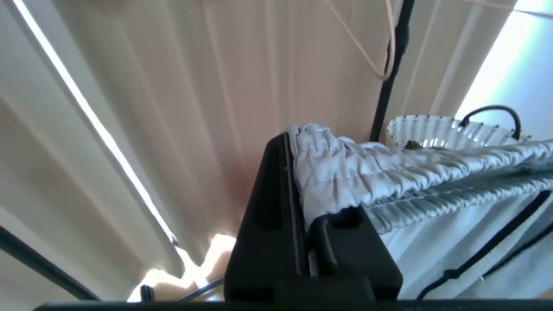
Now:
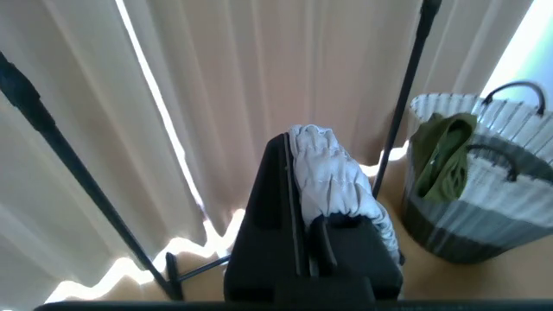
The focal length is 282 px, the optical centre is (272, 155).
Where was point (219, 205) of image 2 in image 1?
[192, 234]
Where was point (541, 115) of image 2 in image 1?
[517, 138]
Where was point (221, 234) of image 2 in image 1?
[198, 264]
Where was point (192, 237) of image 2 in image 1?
[167, 269]
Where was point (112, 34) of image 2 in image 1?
[51, 88]
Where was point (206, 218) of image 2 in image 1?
[180, 249]
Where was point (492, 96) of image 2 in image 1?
[469, 118]
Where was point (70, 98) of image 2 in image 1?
[12, 152]
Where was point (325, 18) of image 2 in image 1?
[291, 49]
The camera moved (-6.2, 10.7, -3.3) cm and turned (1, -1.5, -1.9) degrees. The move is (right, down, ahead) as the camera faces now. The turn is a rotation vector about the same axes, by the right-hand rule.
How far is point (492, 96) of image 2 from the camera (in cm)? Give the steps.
In image 1: (469, 118)
Lens distortion: small
Corrected for the turn = (469, 118) rotated by (-1, 1.5, 1.9) degrees = (481, 129)
Parallax in y = 129 - 96 = 33 px
Pixels from centre = 129 - 155 = -26 px
Depth = (focal length * move down - pixels from centre * move ahead) / parallax = (282 * 10.7 - (-26) * (-3.3)) / 33 = (3017.4 - 85.8) / 33 = 2931.6 / 33 = 88.8 cm
